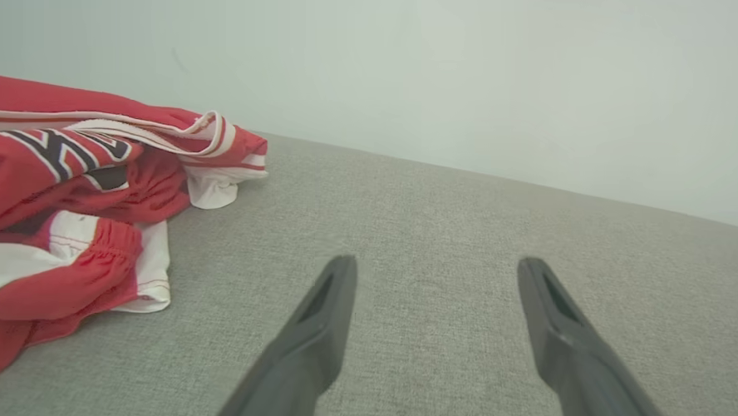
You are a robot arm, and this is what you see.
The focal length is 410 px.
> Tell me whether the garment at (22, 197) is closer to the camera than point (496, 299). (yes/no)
yes
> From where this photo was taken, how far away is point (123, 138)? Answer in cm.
26.3 cm
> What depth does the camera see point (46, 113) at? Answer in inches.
10.2 in
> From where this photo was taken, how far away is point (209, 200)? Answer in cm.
32.3 cm
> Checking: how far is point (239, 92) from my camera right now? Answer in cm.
65.2 cm
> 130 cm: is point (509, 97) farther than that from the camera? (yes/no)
no
